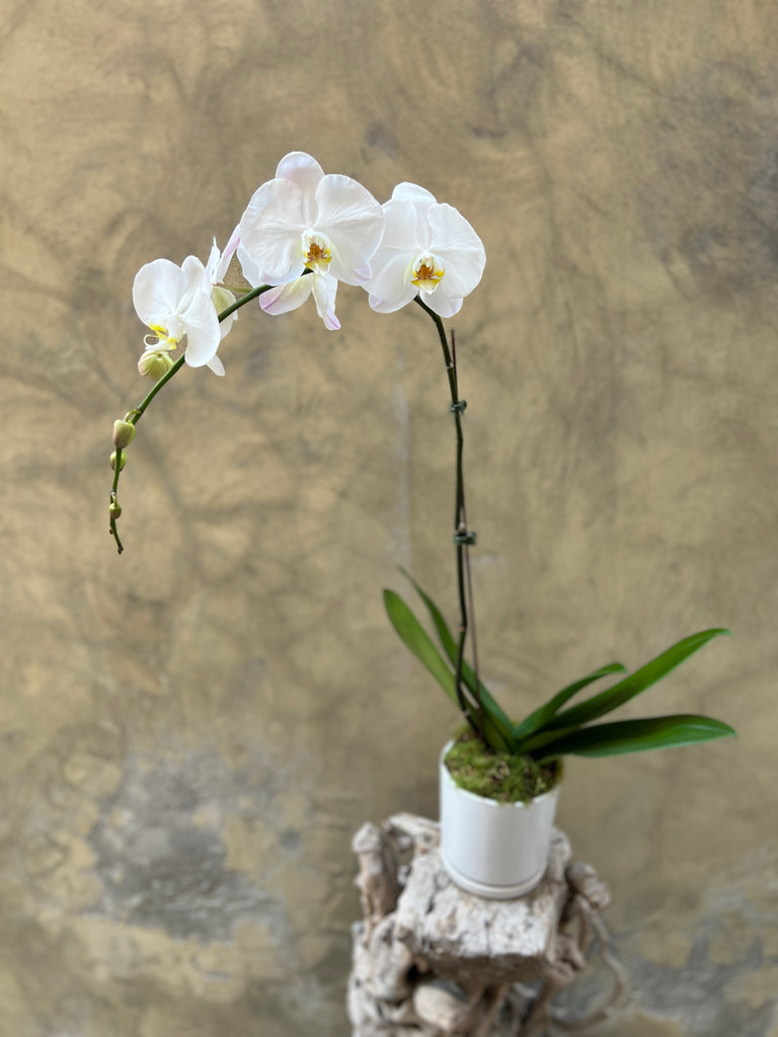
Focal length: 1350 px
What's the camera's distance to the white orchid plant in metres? 1.27
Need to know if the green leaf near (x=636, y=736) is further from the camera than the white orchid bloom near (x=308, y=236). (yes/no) yes
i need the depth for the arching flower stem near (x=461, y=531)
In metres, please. 1.43
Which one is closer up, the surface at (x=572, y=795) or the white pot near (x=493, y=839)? white pot near (x=493, y=839)
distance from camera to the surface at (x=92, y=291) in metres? 1.74
